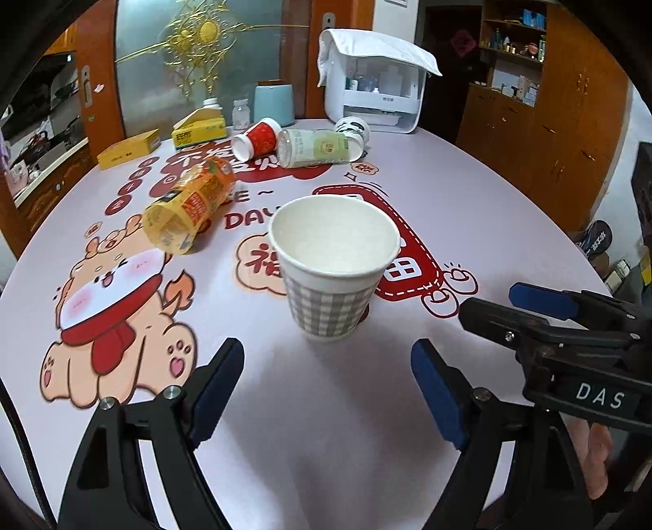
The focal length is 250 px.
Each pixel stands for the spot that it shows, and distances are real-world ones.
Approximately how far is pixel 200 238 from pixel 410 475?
290mm

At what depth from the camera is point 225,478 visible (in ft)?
0.351

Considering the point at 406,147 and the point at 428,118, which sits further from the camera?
the point at 428,118

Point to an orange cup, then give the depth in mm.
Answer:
(189, 206), 210 mm

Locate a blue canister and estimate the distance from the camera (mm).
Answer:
(274,102), 518 mm

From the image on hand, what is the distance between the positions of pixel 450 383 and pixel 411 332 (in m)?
0.116

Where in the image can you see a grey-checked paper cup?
[332, 269]

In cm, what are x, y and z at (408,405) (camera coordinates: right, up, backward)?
(5.8, -8.8, -15.0)

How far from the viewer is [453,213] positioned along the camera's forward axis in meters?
0.329

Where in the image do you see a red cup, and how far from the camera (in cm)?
(256, 138), 37.2 cm

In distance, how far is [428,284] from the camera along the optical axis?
22.7 cm

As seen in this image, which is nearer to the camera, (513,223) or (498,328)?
(498,328)

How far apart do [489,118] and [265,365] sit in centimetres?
228.8

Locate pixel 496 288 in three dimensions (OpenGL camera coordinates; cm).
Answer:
(19.1, -1.3, -23.0)

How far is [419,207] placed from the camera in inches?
12.88

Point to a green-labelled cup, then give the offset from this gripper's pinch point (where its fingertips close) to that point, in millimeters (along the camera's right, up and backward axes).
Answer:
(318,146), offset (-9, 235, -221)

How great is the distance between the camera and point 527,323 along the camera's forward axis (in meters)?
0.082

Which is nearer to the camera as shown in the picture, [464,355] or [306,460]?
[306,460]

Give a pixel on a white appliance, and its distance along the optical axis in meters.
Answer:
(375,98), 0.506 meters

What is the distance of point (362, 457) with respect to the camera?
0.125 meters

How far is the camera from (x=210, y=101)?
49.7 cm

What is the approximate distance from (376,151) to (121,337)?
53.2 centimetres

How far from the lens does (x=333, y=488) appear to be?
0.110 metres
